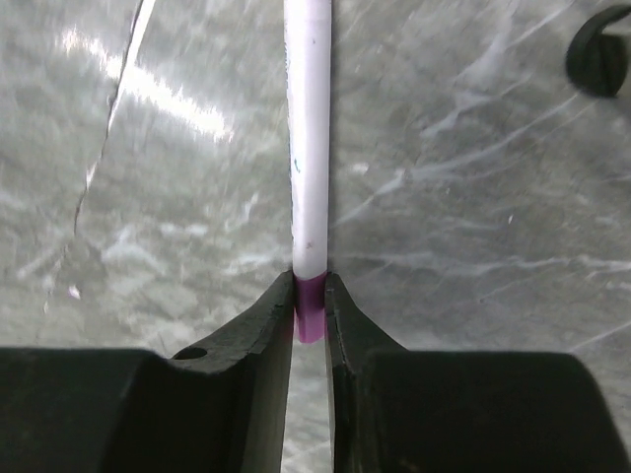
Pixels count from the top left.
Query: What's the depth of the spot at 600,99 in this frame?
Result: around 11.6 centimeters
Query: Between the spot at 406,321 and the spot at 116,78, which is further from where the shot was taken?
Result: the spot at 406,321
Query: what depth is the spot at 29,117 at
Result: around 12.8 centimeters
